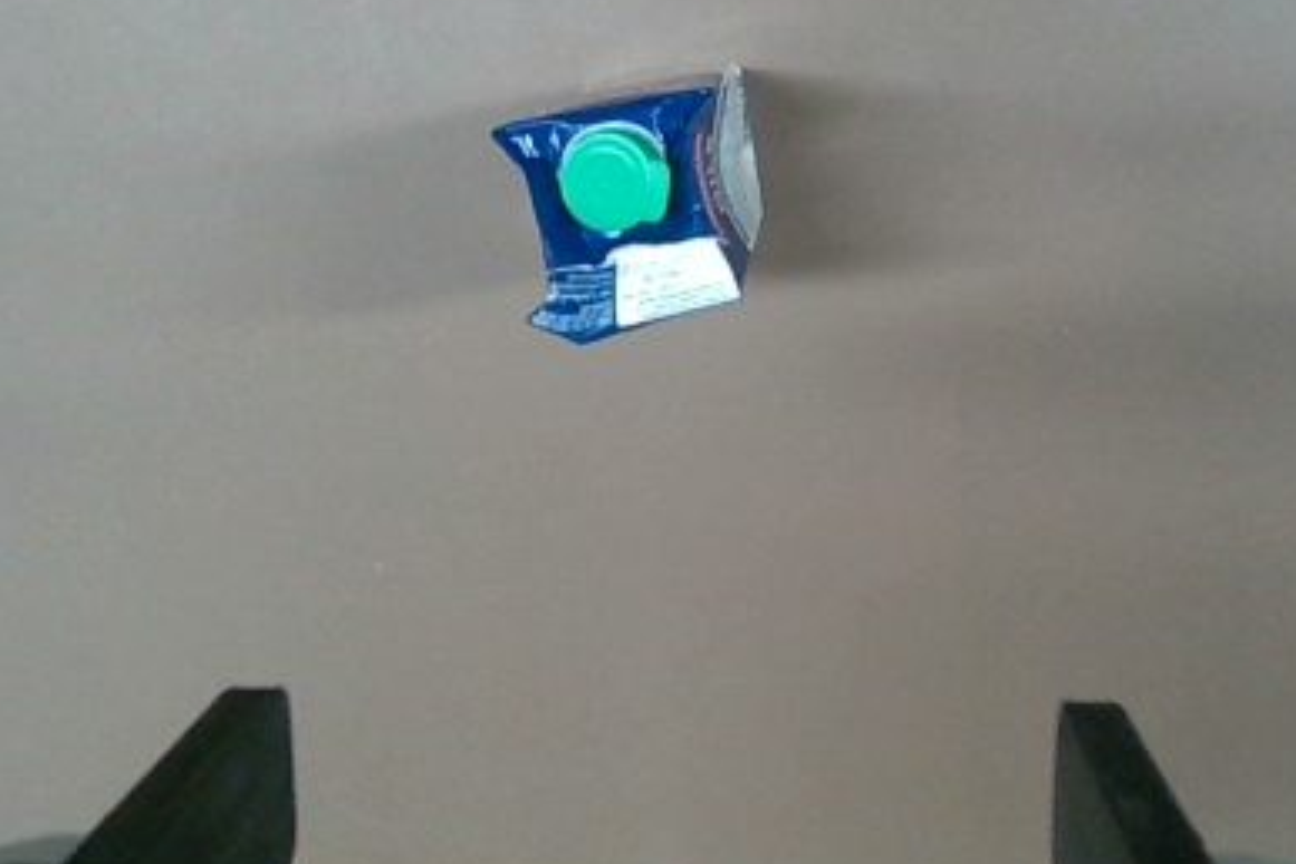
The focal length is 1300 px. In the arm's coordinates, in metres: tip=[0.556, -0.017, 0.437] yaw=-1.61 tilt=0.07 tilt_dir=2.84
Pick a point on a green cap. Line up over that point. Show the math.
Green cap: pixel (617, 182)
Where the gripper would land: (752, 269)
Offset right in the image ≈ -0.035 m
Offset up in the image ≈ 0.057 m
Image right, in the arm's axes = (cos(yaw), sin(yaw)) = (cos(-1.61), sin(-1.61)) = (-0.039, -0.999)
Image up, in the arm's axes = (-sin(yaw), cos(yaw)) = (0.999, -0.039)
Move = offset right * image right + offset up * image up = -0.035 * (-0.039, -0.999) + 0.057 * (0.999, -0.039) = (0.058, 0.033) m
Target = tip + move = (0.556, -0.017) + (0.058, 0.033) = (0.614, 0.016) m
Distance to move = sqrt(0.058^2 + 0.033^2) = 0.067 m
Lined up before the move (within 0.02 m)? 0.067 >= 0.02, so no
